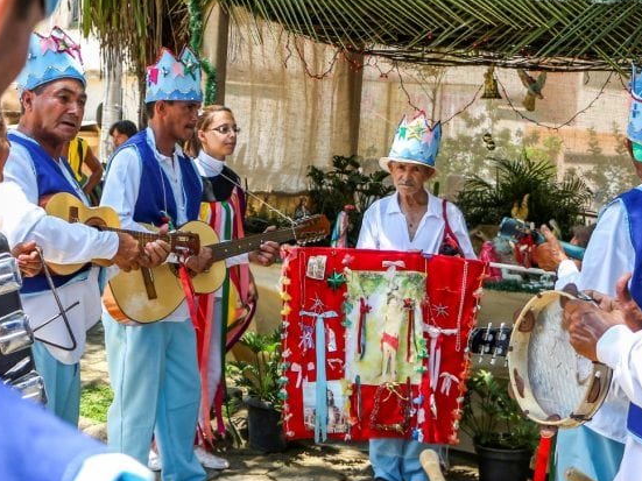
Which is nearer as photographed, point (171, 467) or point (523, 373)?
point (523, 373)

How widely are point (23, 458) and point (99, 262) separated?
160 inches

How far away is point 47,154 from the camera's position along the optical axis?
4.45 metres

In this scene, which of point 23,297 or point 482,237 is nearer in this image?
point 23,297

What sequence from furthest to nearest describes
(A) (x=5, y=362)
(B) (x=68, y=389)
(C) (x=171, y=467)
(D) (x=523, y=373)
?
(C) (x=171, y=467) → (B) (x=68, y=389) → (D) (x=523, y=373) → (A) (x=5, y=362)

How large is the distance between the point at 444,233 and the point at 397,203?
0.35 m

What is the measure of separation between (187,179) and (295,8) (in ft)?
6.34

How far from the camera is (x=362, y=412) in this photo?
5.66m

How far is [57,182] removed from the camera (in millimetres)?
4467

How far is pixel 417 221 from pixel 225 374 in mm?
1689

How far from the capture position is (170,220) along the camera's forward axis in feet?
17.3

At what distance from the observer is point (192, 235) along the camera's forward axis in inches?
210

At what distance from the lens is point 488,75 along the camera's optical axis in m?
8.91

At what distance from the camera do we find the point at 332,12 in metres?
6.77

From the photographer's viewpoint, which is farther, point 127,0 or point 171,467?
point 127,0

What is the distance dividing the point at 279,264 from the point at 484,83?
4115 mm

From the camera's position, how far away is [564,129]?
1127 cm

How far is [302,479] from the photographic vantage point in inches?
231

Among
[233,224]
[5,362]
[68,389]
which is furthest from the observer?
[233,224]

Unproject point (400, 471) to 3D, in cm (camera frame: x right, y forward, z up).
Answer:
(48, 579, -140)

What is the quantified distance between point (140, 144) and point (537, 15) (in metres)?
2.60

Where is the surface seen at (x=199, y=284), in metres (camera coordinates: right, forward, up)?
(-0.70, 5.48, -0.25)

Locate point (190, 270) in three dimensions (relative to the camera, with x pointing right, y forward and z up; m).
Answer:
(-0.74, 5.39, -0.17)
